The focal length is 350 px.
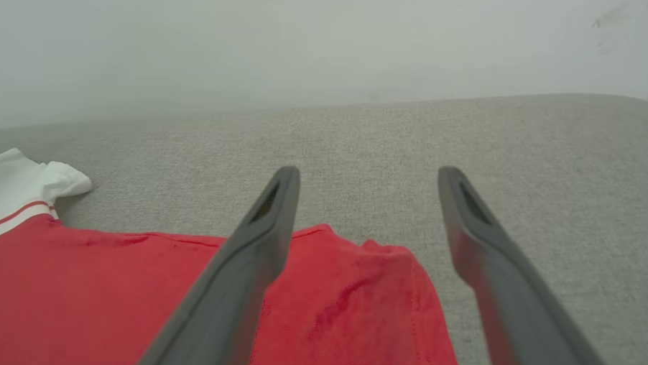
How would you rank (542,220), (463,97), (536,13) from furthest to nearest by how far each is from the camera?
(463,97) > (536,13) > (542,220)

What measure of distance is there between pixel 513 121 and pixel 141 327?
0.333m

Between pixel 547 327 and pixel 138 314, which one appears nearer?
pixel 547 327

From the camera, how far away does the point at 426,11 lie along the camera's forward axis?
0.470 meters

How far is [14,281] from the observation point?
0.793ft

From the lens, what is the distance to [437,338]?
6.98 inches

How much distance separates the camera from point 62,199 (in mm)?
315

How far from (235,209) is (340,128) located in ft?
0.433

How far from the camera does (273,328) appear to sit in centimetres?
18.9

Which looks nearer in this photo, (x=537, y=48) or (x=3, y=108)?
(x=537, y=48)

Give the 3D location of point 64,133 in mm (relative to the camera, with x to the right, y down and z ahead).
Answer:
(-303, -59, 433)

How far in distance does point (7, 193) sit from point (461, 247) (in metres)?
0.394

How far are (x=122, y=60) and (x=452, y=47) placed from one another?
528 mm

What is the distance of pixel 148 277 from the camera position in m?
0.227

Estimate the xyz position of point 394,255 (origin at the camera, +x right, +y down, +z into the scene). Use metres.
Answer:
(0.039, 0.040, 0.195)

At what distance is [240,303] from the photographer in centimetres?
7.0

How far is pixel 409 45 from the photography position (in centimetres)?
50.6

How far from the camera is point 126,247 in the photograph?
0.247 metres

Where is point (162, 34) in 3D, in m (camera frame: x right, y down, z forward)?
(-0.248, -0.229, 0.549)

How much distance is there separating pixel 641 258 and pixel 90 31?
727 mm

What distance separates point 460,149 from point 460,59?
28.5 cm

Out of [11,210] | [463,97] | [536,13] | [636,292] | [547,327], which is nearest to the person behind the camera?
[547,327]
